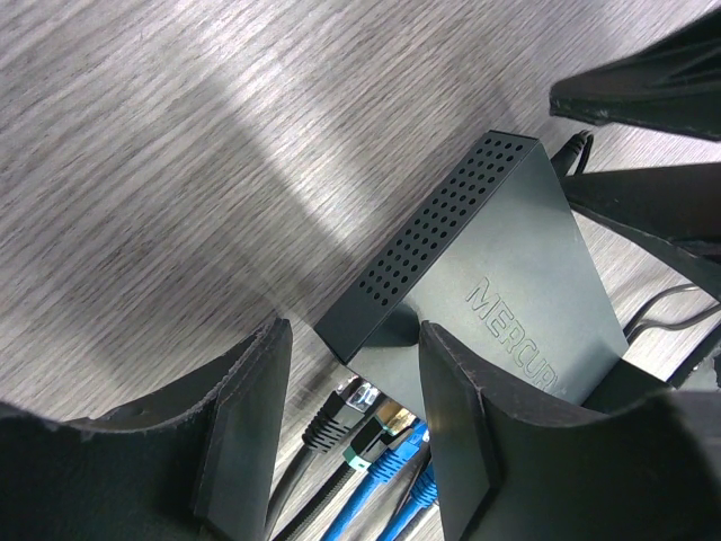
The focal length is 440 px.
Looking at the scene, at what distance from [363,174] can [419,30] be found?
1.84 inches

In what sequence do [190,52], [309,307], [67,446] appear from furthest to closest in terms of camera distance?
[309,307], [190,52], [67,446]

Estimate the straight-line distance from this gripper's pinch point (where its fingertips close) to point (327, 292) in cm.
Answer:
1.6

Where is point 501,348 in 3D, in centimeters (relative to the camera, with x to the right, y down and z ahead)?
(5.8, 3.1, 18.2)

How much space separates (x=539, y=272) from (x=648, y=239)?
39mm

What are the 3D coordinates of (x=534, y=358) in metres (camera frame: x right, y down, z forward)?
(0.078, 0.039, 0.199)

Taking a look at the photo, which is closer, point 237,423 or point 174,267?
point 237,423

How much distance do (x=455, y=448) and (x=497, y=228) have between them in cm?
8.4

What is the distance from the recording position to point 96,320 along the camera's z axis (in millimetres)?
120

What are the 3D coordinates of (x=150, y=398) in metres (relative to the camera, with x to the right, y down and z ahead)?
(-0.039, 0.023, 0.081)

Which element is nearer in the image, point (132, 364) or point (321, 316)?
point (132, 364)

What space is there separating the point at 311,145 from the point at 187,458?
96mm

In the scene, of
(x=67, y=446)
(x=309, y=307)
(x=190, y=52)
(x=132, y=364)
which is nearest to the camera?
(x=67, y=446)

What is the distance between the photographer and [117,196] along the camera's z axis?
0.363 ft

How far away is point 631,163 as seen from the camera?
225mm

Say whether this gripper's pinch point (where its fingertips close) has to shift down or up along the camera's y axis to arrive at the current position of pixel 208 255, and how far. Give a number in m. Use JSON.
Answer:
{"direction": "up", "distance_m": 0.023}

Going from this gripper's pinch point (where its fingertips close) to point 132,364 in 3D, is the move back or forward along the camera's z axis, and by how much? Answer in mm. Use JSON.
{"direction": "back", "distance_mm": 19}

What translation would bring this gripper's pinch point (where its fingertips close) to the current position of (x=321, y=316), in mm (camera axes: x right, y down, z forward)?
(-11, -3, 10)

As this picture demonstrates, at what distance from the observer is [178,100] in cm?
10.9

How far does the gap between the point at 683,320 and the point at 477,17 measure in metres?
0.329

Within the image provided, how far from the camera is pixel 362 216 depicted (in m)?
0.152

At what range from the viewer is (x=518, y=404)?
7.8cm

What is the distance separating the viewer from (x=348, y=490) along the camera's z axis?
209mm

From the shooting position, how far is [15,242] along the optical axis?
10.3 cm

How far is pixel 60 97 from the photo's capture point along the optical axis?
9.7 cm

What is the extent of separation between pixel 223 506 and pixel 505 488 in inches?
1.89

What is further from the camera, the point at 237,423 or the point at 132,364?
the point at 132,364
